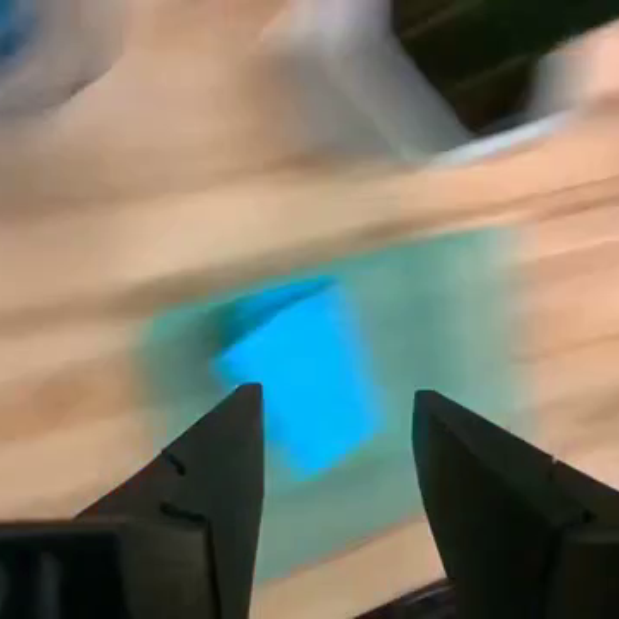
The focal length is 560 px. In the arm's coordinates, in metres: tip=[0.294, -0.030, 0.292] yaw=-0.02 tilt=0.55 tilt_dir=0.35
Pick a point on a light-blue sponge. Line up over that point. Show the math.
Light-blue sponge: pixel (305, 372)
Going straight down, the gripper lands at: (95, 285)
Gap right in the picture ≈ 0.112 m
Gap up in the picture ≈ -0.056 m
Picture right, in the arm's axes = (cos(yaw), sin(yaw)) = (cos(-0.02), sin(-0.02)) = (1.000, -0.020)
Picture up, in the arm's axes = (-sin(yaw), cos(yaw)) = (0.020, 1.000)
Move = gap right × picture right + gap up × picture up = 0.112 × (1.000, -0.020) + (-0.056) × (0.020, 1.000) = (0.111, -0.058) m
Target = tip + move = (0.294, -0.030) + (0.111, -0.058) = (0.405, -0.088) m
Length of the move = √(0.111² + (-0.058)²) = 0.125 m
Lined up before moving (within 0.02 m)? 0.125 ≥ 0.02, so no
